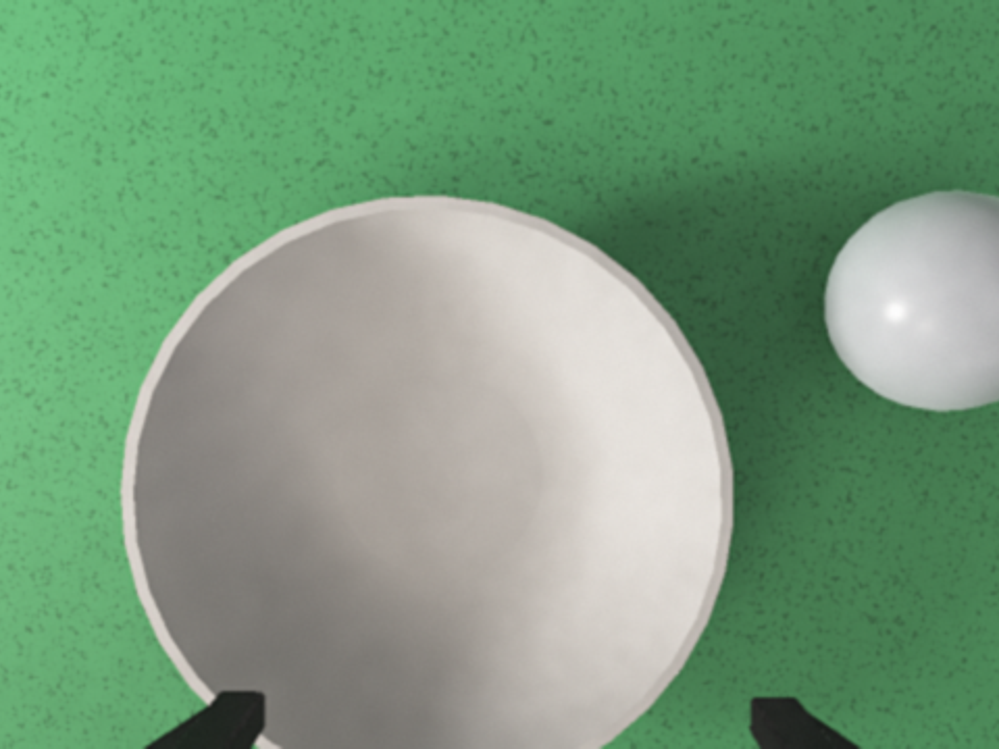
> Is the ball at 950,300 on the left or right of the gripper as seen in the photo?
right
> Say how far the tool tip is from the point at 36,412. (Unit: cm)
17.8 cm
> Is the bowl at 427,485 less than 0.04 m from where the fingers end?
nope
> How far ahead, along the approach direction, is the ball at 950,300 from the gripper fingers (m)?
0.043 m
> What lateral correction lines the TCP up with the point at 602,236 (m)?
right 0.028 m
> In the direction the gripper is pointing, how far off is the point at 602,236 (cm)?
9.6 cm
